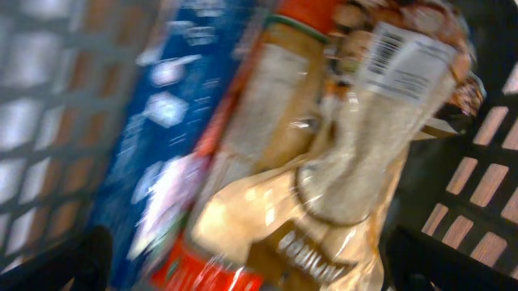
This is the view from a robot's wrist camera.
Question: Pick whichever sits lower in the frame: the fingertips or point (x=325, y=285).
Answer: Point (x=325, y=285)

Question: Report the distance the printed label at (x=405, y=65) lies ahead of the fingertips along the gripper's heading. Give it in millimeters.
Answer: 102 millimeters

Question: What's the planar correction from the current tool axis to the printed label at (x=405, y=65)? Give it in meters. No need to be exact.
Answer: Right 0.09 meters; up 0.05 meters

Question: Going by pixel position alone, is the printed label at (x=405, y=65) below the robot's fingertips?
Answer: No

